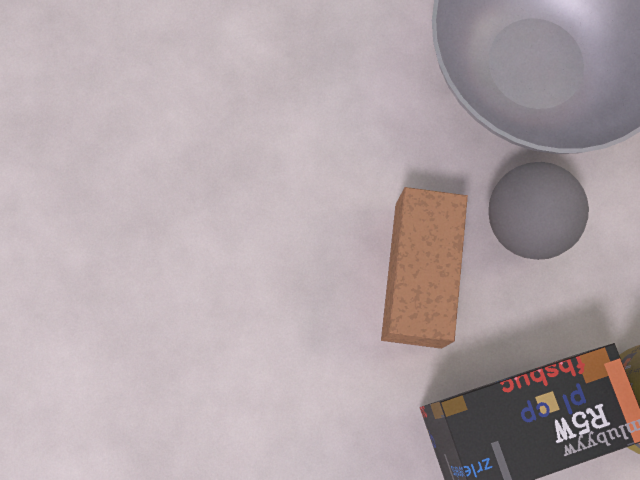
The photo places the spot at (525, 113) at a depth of 68.3 centimetres.
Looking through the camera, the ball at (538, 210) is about 60.5 centimetres away.
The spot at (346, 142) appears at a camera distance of 67.6 centimetres.
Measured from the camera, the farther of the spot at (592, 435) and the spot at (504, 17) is the spot at (504, 17).
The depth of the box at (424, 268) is 61.0 centimetres.
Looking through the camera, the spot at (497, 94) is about 68.5 centimetres away.
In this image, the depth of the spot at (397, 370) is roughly 64.2 centimetres.
